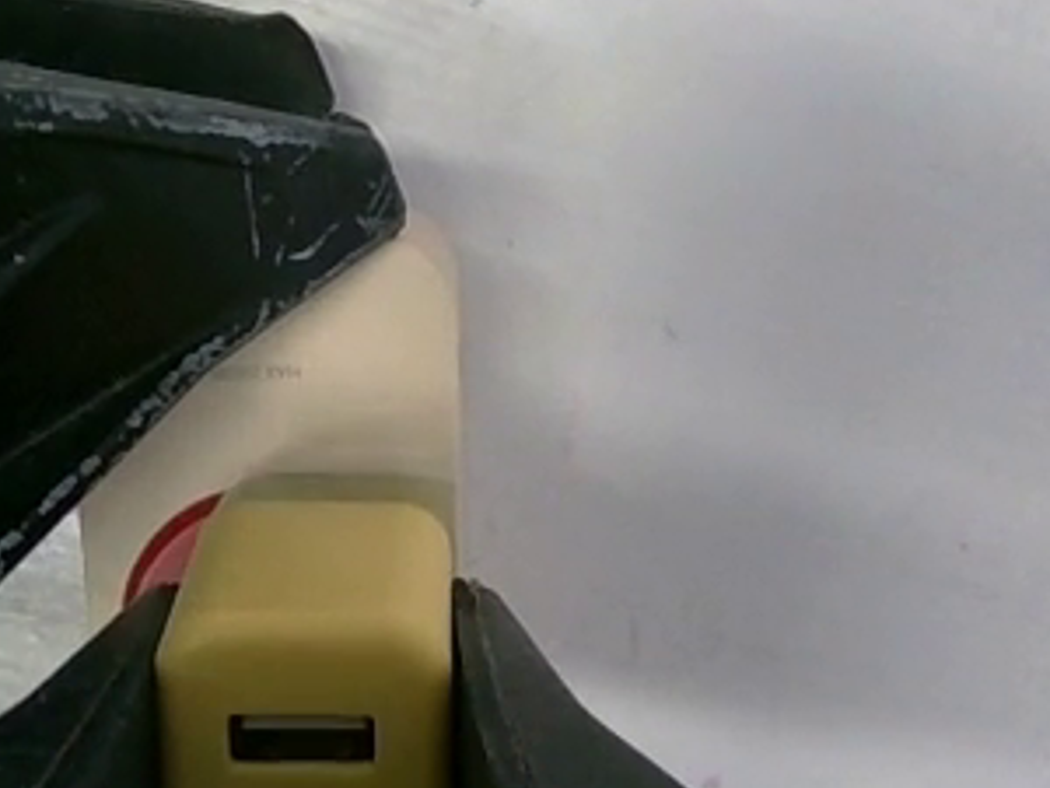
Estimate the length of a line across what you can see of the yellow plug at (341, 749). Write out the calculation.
Physical size ~ 2.0 cm
Edges: (162, 749), (446, 749)
Size in pixels = 446 - 162 = 284 px
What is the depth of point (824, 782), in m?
0.184
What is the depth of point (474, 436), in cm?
17.0
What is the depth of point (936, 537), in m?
0.173
